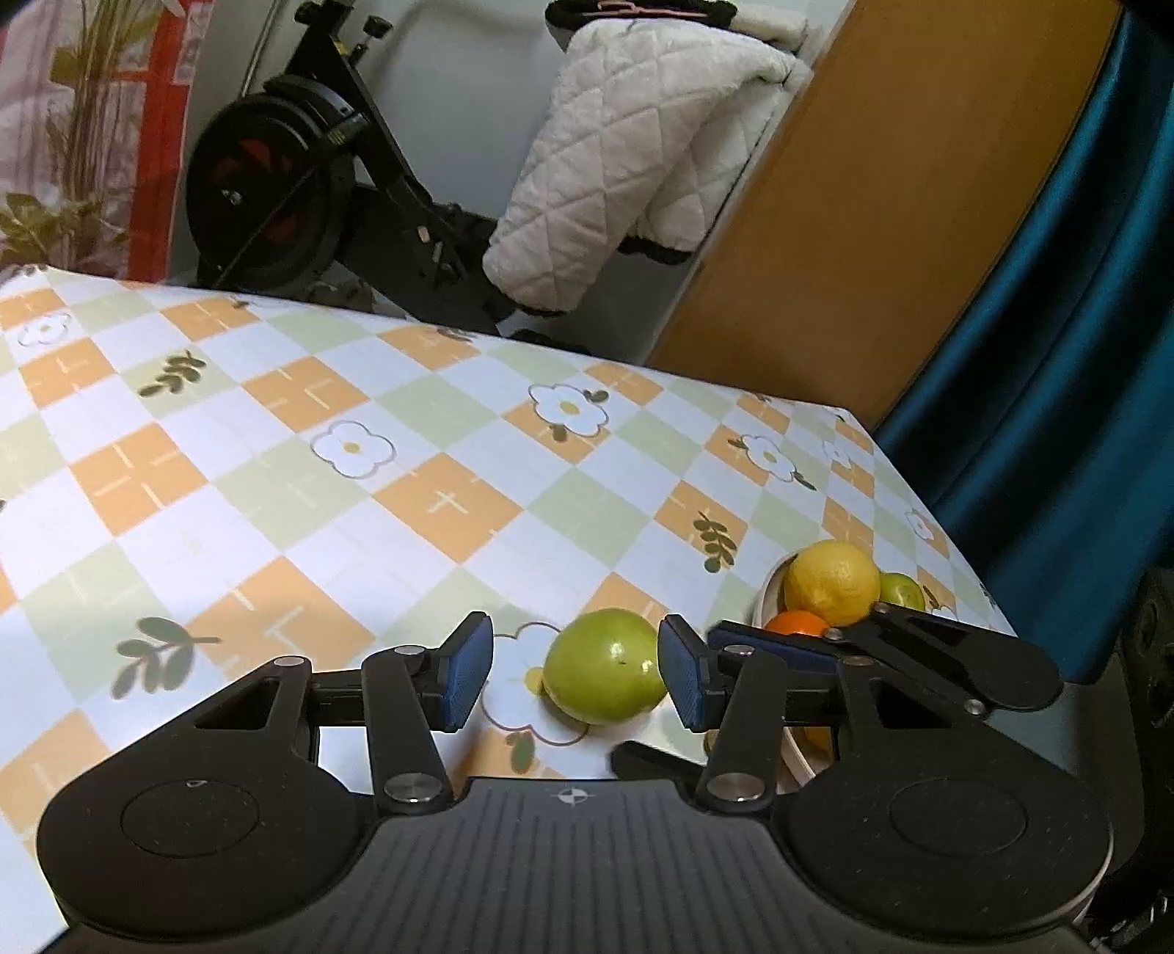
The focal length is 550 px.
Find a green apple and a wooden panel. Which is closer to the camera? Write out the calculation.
Green apple: pixel (606, 676), depth ≈ 18.9 cm
Wooden panel: pixel (903, 184), depth ≈ 46.5 cm
Compare the depths: 18.9 < 46.5
Closer to the camera: green apple
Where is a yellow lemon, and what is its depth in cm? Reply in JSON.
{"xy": [833, 580], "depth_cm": 26.4}
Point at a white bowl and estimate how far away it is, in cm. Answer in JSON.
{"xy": [771, 588], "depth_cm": 28.1}
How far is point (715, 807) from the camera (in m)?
0.058
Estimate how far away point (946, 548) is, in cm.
47.8
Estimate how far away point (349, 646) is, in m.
0.193
